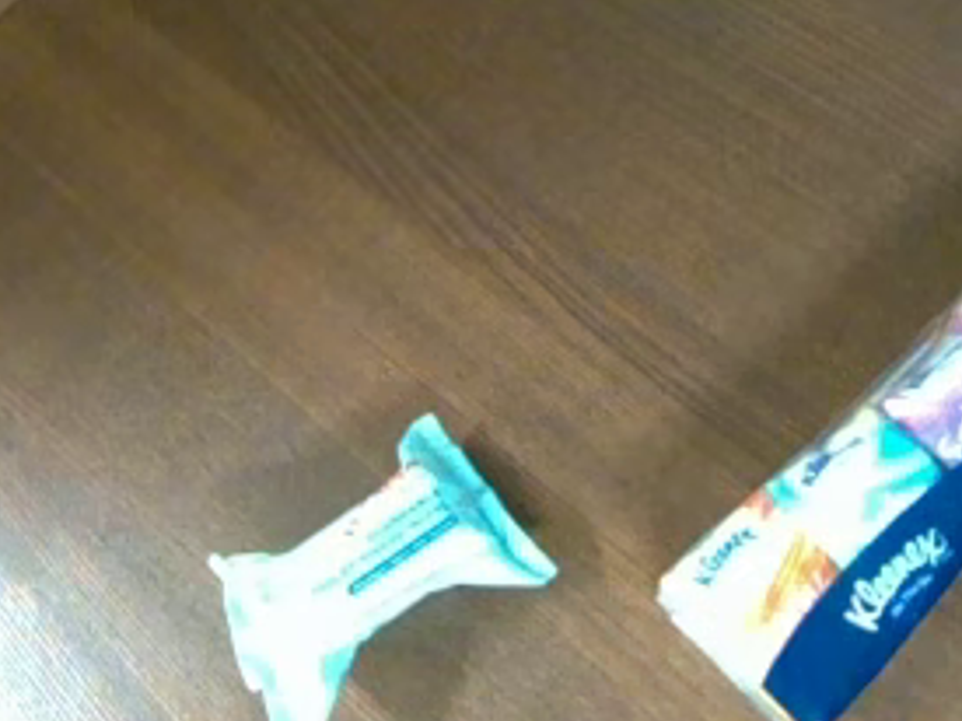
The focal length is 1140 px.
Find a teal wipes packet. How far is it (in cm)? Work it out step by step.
Position in the image: (428, 537)
Endpoints: (242, 670), (488, 490)
Apparent span = sqrt((488 - 242)^2 + (670 - 490)^2) = 305 px
Physical span ≈ 11.5 cm
Distance from the camera = focal length * physical span / apparent span = 1140 * 11.5 / 305 = 43.0 cm
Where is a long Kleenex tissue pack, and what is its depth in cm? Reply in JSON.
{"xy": [799, 589], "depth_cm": 40.2}
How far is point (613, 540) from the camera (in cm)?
47.4
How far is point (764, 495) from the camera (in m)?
0.422
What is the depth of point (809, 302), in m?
0.510
